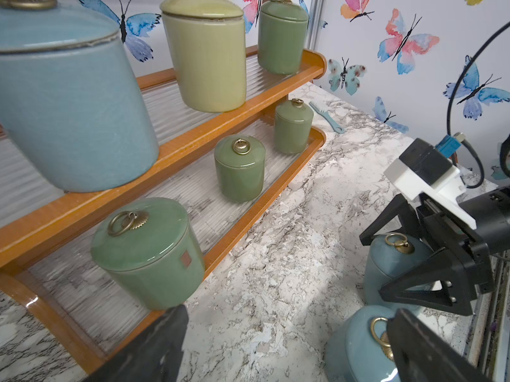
Prompt: Of the sage canister at (145, 247) and the blue-grey canister at (58, 89), which sits deeper in the scene? Answer in a sentence.
Response: Between the sage canister at (145, 247) and the blue-grey canister at (58, 89), the more distant from the lens is the sage canister.

Prompt: Find the true width of the sage canister at (145, 247). Answer in a sentence.
Response: The real-world width of the sage canister at (145, 247) is close to 10.8 cm.

Prompt: Give an estimate of the distance between the blue-grey canister at (58, 89) and the sage canister at (145, 247). Answer in a sentence.
Response: Going straight from the blue-grey canister at (58, 89) to the sage canister at (145, 247) covers 11.7 cm.

